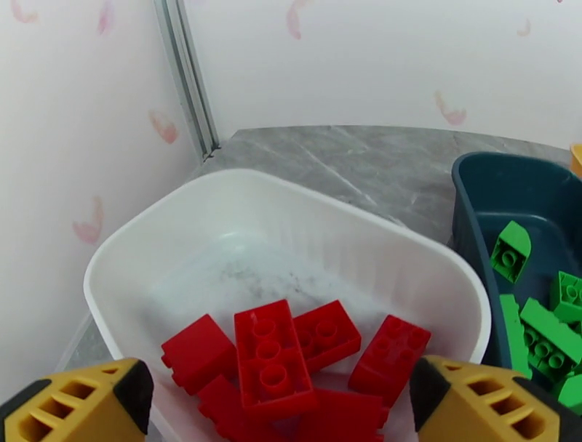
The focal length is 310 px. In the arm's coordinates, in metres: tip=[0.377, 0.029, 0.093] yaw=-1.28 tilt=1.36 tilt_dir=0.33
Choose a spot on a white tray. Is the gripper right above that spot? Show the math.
White tray: at (241, 240)
Spot straight below the gripper: (302, 409)
Offset right in the picture ≈ -0.053 m
Offset up in the picture ≈ 0.167 m
Picture right, in the arm's axes = (cos(yaw), sin(yaw)) = (cos(-1.28), sin(-1.28)) = (0.287, -0.958)
Picture up, in the arm's axes = (-sin(yaw), cos(yaw)) = (0.958, 0.287)
Move = offset right · picture right + offset up · picture up = -0.053 · (0.287, -0.958) + 0.167 · (0.958, 0.287) = (0.145, 0.099) m
New position = tip + move = (0.377, 0.029) + (0.145, 0.099) = (0.522, 0.128) m
Distance to move = √(0.145² + 0.099²) = 0.176 m
Lined up (within 0.02 m)? 0.176 ≥ 0.02, so no
